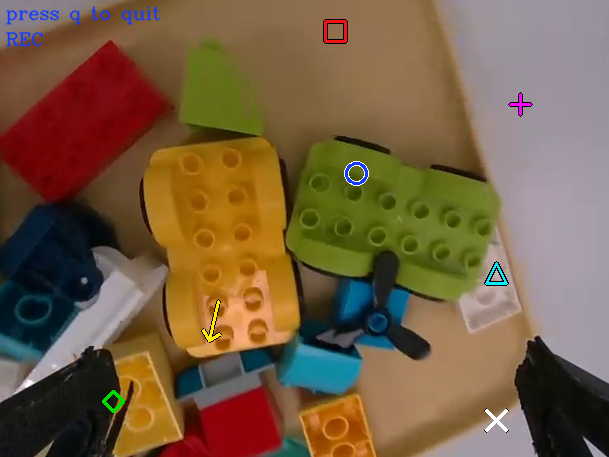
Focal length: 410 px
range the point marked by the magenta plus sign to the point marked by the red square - 10.5 centimeters
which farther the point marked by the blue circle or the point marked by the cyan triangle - the point marked by the cyan triangle
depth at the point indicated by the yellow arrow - 18.6 centimeters
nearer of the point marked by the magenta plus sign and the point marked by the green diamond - the point marked by the green diamond
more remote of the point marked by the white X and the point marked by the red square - the point marked by the white X
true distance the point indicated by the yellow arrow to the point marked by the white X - 18.5 centimeters
